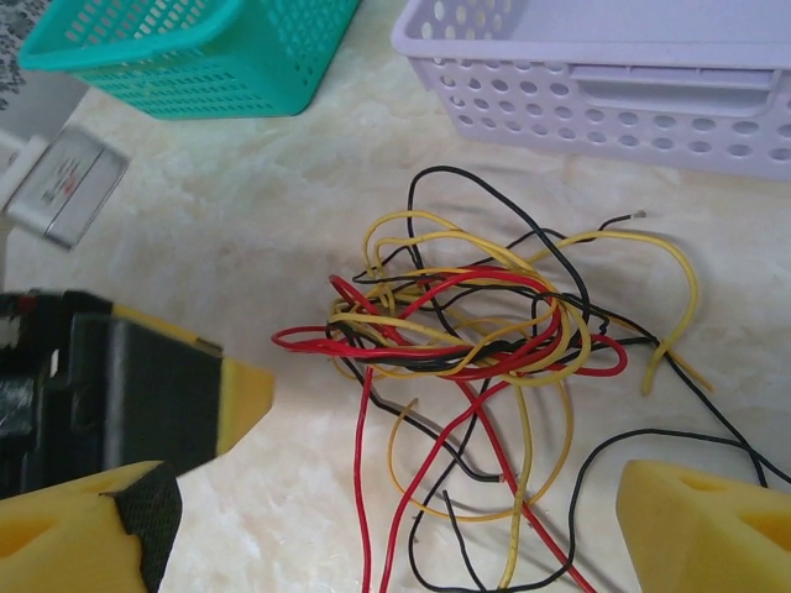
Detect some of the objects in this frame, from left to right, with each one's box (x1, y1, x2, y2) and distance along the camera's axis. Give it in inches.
teal plastic basket: [20, 0, 360, 119]; 12.7 in
lavender plastic basket: [392, 0, 791, 180]; 6.7 in

